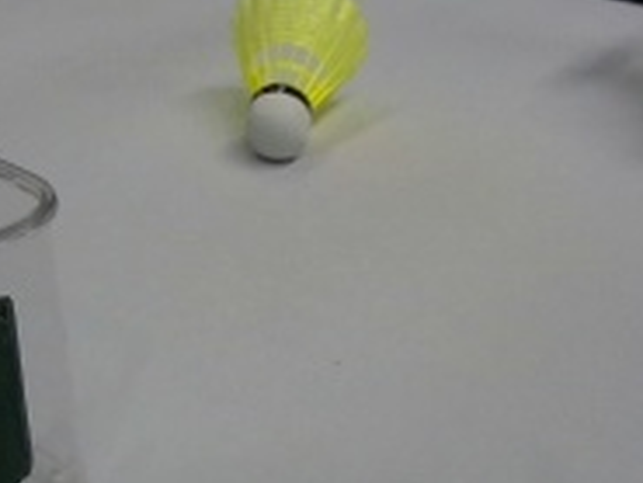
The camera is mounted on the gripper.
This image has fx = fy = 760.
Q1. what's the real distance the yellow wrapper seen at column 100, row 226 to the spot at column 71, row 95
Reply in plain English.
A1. The camera can't see the yellow wrapper from here.

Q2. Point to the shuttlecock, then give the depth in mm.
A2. column 297, row 50, 329 millimetres

